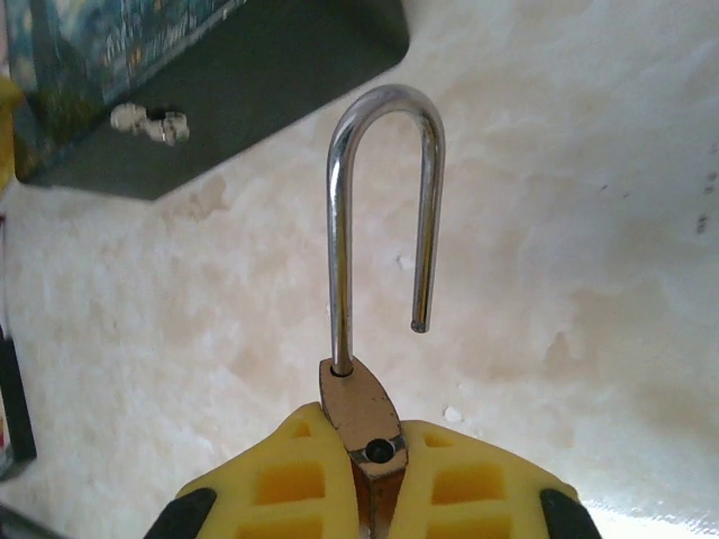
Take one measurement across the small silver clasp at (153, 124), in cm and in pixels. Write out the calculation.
True span ≈ 3.8 cm
Opposite edges: (111, 117), (189, 131)
Apparent span = √((189 - 111)² + (131 - 117)²) = 79 px
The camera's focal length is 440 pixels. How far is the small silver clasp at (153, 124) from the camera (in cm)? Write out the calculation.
Depth = focal length × true span / apparent span = 440 × 3.8 / 79 = 21.2 cm
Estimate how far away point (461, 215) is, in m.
0.20
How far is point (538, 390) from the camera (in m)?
0.18
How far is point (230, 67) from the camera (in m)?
0.19
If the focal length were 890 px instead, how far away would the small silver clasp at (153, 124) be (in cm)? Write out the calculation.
Depth = focal length × true span / apparent span = 890 × 3.8 / 79 = 42.8 cm
